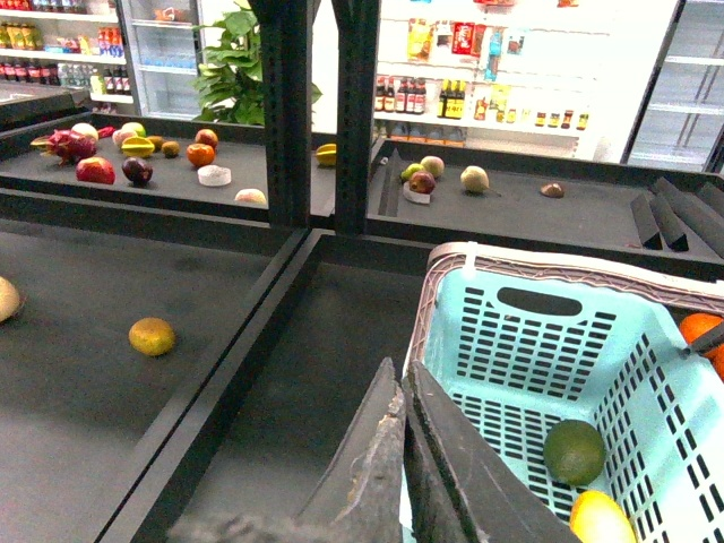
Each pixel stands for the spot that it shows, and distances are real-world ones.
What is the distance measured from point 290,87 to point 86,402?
0.632 meters

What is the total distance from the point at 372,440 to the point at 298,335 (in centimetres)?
70.5

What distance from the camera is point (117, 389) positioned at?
644 millimetres

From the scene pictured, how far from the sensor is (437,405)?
0.084 meters

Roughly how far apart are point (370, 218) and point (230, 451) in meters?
0.615

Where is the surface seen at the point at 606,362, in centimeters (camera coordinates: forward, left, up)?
(59.1, -32.4, -11.1)

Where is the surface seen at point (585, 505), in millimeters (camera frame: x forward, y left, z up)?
(458, -229, -232)

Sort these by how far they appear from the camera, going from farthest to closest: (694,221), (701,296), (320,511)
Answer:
(694,221)
(701,296)
(320,511)

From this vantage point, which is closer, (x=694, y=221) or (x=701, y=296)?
(x=701, y=296)

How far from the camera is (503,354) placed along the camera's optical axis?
630 millimetres

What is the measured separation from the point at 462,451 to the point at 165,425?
1.712 ft

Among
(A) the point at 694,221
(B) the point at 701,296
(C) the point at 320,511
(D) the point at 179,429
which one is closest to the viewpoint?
(C) the point at 320,511

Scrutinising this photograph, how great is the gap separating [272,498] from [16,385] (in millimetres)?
431

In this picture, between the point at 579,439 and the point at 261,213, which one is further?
the point at 261,213

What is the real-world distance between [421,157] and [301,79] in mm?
924

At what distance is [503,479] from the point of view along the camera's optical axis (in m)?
0.068

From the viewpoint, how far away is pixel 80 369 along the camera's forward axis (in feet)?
2.225

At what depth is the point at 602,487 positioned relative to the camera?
524mm

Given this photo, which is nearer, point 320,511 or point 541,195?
point 320,511

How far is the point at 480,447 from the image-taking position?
74mm

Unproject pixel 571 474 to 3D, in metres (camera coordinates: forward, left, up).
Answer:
(0.507, -0.238, -0.223)

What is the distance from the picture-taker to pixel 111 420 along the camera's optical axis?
0.597 meters

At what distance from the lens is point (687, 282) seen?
14.75 inches
